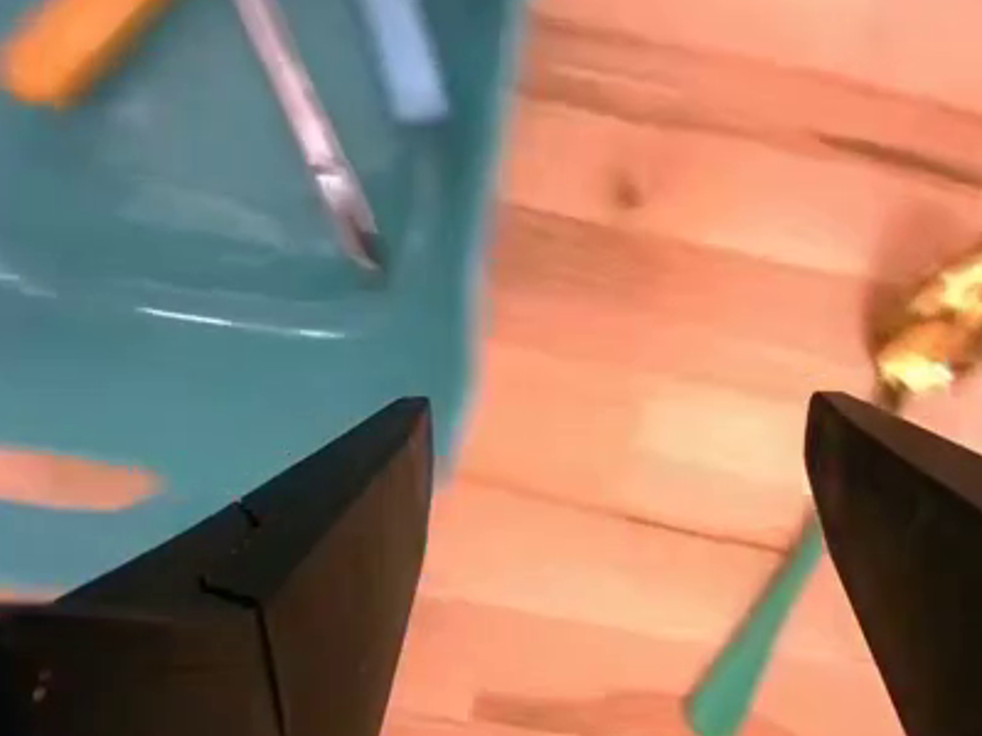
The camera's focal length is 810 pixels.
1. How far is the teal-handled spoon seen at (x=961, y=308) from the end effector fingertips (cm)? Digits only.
18.1
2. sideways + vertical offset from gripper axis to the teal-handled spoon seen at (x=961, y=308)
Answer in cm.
11.3 right, 3.3 down
